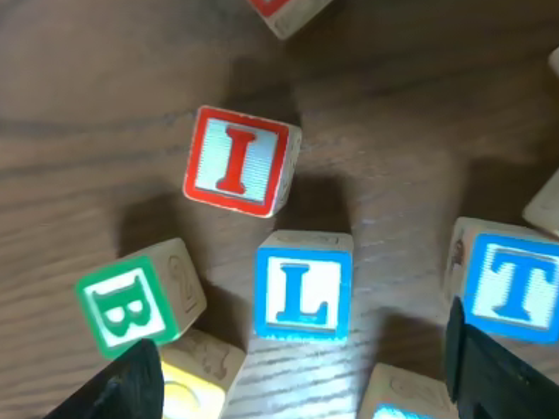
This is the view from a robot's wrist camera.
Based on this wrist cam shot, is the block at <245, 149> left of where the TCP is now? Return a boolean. True
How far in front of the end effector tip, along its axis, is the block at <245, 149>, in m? 0.064
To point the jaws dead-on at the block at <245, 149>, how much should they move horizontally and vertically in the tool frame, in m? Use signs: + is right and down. -0.016, -0.028
